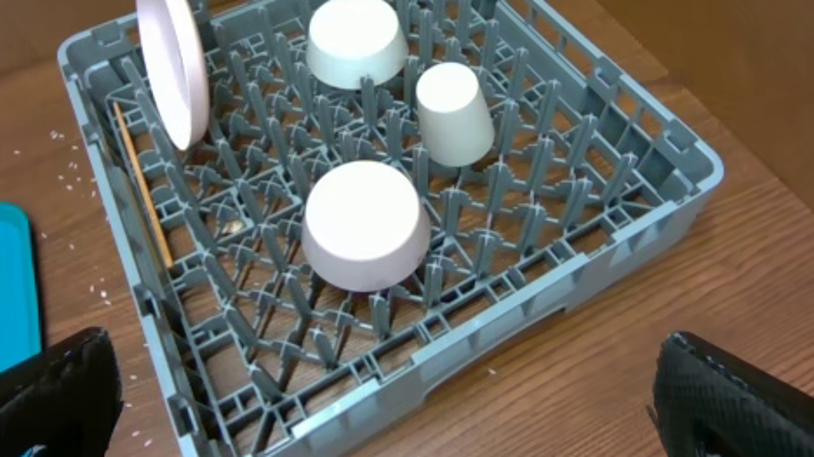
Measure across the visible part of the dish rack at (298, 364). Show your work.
True span ~ 48.6 cm
Opposite edges: (127, 275), (640, 87)
Span in the image = sqrt((640 - 127)**2 + (275 - 87)**2) = 546 px
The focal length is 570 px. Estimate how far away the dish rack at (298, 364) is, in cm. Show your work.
Depth = focal length * true span / span in the image = 570 * 48.6 / 546 = 50.7 cm
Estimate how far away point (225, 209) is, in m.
0.565
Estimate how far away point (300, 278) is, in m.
0.544
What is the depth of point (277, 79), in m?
0.675
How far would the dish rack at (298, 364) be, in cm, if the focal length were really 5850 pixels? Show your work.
Depth = focal length * true span / span in the image = 5850 * 48.6 / 546 = 520.7 cm
